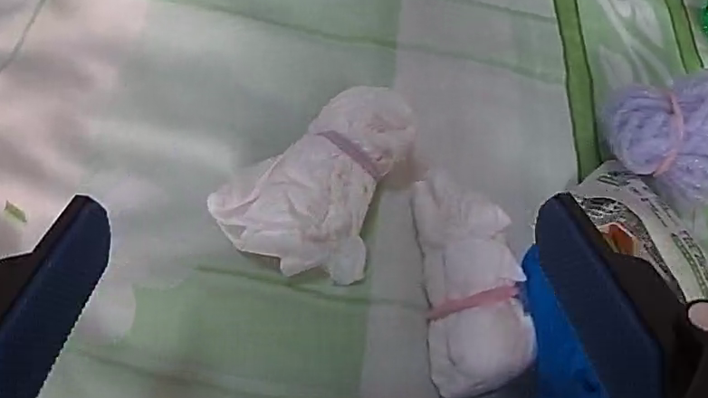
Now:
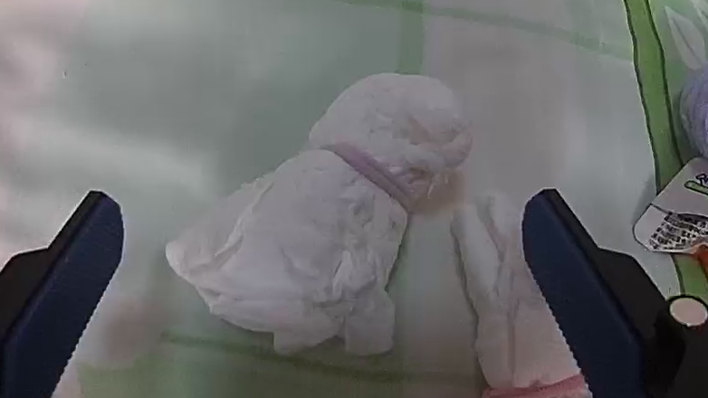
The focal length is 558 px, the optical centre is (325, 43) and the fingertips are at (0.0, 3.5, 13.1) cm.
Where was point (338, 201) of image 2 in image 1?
[326, 168]
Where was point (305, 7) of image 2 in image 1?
[305, 41]
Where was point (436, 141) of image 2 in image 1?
[395, 129]
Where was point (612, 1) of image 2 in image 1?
[552, 40]
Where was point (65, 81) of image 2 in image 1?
[124, 89]
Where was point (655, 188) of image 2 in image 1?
[576, 180]
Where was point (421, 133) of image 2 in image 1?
[385, 124]
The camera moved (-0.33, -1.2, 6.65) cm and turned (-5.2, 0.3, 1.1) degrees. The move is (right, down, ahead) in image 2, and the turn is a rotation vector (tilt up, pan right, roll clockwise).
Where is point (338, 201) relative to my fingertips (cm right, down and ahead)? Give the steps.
Same point in image 1: (326, 168)
Lens distortion: small
Corrected for the turn = (326, 168) rotated by (5.2, -0.3, -1.1) degrees = (325, 116)
Disparity in y = 116 - 201 = -85 px
Pixels from centre = 116 - 43 = 73 px
Depth = (focal length × move down - pixels from centre × move ahead) / disparity = (558 × (-1.2) - 73 × 6.65) / (-85) = (-669.6 - 485.45) / (-85) = -1155.05 / (-85) = 13.6 cm
Right of the camera ≈ 0.3 cm
Down from the camera ≈ 4.0 cm
Offset = (right, down, depth) - fingertips = (0.3, 4.0, 13.6) - (0.0, 3.5, 13.1) = (0.3, 0.5, 0.5) cm
Is that point where the fingertips would close? yes
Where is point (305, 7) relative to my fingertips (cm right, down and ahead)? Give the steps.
Same point in image 1: (305, 41)
Lens distortion: too large to triangulate
Estimated depth ≈ 19.8 cm
Right of the camera = (x - centre x) × depth / focal length = (305 - 325) × 19.8 / 558 = -0.7 cm
Down from the camera = (y - centre y) × depth / focal length = (7 - 43) × 19.8 / 558 = -1.3 cm
Offset = (right, down, depth) - fingertips = (-0.7, -1.3, 19.8) - (0.0, 3.5, 13.1) = (-0.7, -4.8, 6.7) cm
Is that point where the fingertips would close? no
